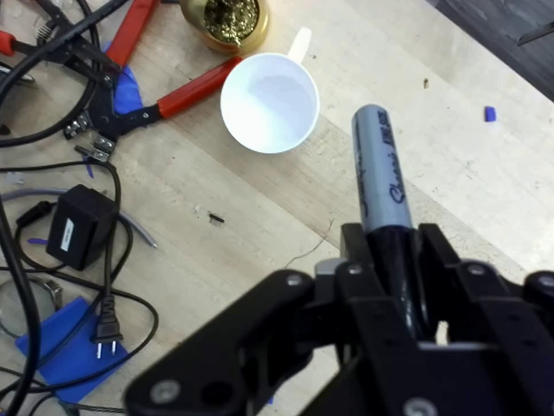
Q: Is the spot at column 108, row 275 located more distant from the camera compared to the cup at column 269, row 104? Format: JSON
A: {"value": true}
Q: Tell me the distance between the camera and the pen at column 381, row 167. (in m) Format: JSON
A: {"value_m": 0.180}
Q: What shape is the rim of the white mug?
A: The rim of the white mug is round.
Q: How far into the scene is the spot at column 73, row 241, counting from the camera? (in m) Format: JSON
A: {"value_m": 0.386}
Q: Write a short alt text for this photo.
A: A black gripper holds a marker above a wooden work surface scattered with tools and cables.
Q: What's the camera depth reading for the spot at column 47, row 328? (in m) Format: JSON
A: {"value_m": 0.412}
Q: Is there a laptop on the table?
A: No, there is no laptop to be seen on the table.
